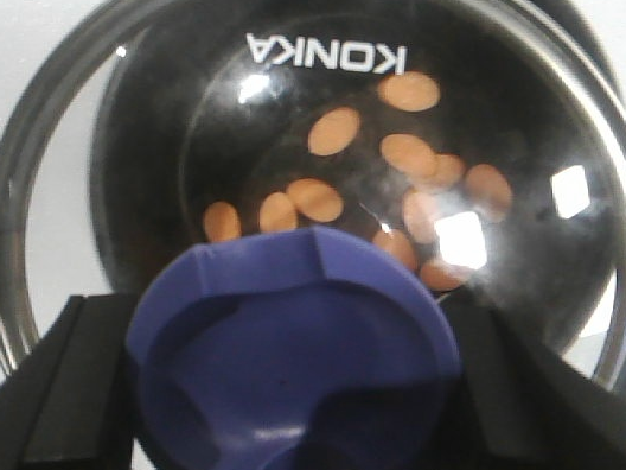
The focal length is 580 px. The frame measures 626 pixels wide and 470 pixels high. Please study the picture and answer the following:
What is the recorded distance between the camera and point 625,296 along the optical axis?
0.570ft

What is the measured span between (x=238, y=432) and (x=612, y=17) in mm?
258

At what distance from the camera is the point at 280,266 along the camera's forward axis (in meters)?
0.085

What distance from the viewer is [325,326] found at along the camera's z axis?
8.9 centimetres

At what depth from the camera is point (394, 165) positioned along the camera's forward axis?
22.9 cm

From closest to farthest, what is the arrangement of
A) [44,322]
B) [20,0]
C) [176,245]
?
[176,245] < [20,0] < [44,322]

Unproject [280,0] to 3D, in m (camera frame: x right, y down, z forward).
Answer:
(-0.011, -0.080, 0.196)

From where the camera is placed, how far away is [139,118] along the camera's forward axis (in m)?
0.216

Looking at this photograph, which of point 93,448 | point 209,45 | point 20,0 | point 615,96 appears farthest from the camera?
point 20,0

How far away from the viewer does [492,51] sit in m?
0.188

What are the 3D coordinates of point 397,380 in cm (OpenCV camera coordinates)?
(1.3, 2.2, 9.0)

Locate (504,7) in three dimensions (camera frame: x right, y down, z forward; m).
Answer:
(0.057, -0.068, 0.174)

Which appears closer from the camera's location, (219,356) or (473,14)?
(219,356)

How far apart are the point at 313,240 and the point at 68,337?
0.136 feet

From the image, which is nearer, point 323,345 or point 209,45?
point 323,345

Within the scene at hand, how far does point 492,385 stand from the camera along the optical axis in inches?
3.54

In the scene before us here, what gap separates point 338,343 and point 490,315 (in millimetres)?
32

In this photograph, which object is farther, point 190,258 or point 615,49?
point 615,49

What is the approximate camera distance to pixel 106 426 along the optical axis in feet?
0.259

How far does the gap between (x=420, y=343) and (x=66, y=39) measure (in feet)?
0.402

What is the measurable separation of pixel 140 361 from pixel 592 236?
154 mm

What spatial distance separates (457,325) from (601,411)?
0.028 metres

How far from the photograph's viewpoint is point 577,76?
17.3cm
